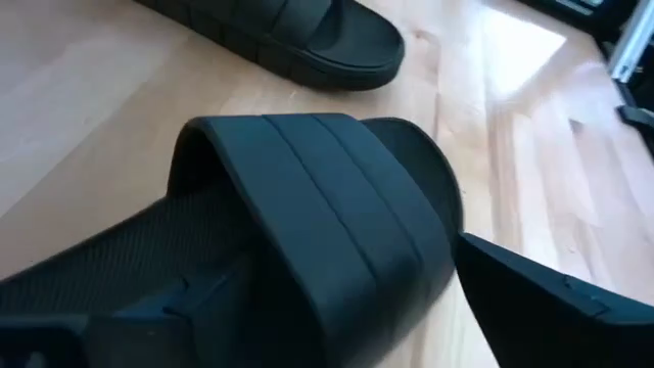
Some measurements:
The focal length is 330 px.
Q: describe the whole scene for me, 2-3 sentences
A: Two black slide sandals sit on a light wood surface, one close to the camera and the other partly cut off at the top. The near one has a wide strap with grooves across it. Dark gripper parts show along the bottom edge, and bright light reflects off the wood at the upper right.
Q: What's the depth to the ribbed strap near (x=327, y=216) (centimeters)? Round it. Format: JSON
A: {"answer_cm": 11}
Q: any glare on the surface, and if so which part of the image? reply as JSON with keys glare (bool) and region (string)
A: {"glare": true, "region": "upper right"}
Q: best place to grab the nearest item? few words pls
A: By the edge of its strap
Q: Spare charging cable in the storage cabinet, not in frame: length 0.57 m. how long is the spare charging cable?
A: The spare charging cable is 0.57 m long.
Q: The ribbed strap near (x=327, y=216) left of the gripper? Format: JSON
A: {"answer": true}
